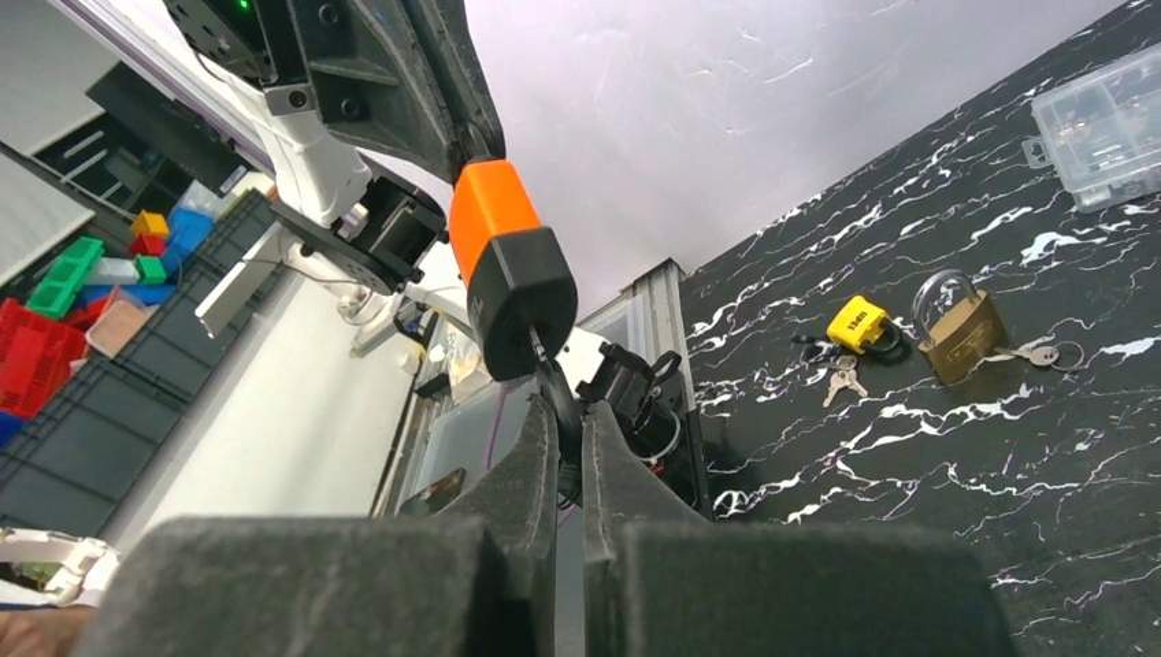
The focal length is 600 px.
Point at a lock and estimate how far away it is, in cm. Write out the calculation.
Location: (860, 329)
Edges: (838, 313), (895, 348)
Apparent size = sqrt((895 - 838)^2 + (348 - 313)^2) = 67 px
Real size: about 5.9 cm
Depth = focal length * real size / apparent size = 600 * 5.9 / 67 = 52.8 cm
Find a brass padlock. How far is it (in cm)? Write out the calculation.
Location: (965, 336)
Edges: (919, 345), (990, 298)
Apparent size = sqrt((990 - 919)^2 + (345 - 298)^2) = 85 px
Real size: about 6.4 cm
Depth = focal length * real size / apparent size = 600 * 6.4 / 85 = 45.2 cm
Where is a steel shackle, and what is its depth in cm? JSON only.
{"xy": [970, 290], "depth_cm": 45.9}
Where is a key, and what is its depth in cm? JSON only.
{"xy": [1042, 355], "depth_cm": 45.1}
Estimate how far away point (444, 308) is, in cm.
55.7
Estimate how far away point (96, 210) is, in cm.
256.2
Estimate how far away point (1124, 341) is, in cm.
42.2
